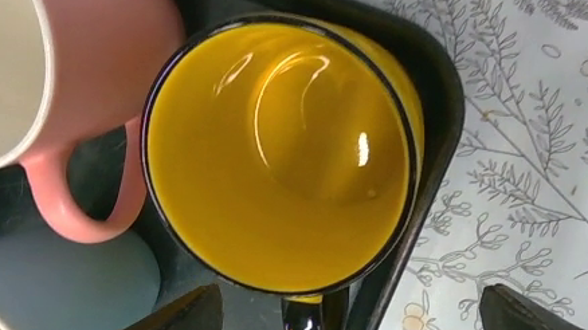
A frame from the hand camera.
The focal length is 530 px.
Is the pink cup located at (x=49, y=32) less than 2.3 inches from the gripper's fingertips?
no
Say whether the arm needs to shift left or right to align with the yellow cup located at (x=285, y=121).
left
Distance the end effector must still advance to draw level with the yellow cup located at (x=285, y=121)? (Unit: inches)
roughly 4.2 inches
